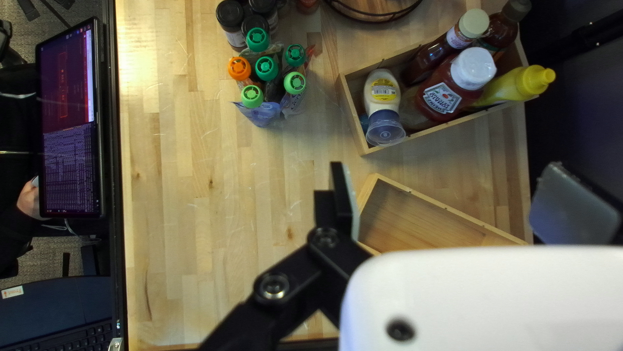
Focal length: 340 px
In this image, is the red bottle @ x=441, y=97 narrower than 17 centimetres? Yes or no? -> Yes
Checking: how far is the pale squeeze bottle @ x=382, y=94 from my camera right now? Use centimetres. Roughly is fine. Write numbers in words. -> Fifty-seven centimetres
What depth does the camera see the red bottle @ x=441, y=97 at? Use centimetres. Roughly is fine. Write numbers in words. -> Fifty-two centimetres
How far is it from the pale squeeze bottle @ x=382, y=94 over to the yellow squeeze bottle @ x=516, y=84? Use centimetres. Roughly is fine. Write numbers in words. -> Nineteen centimetres
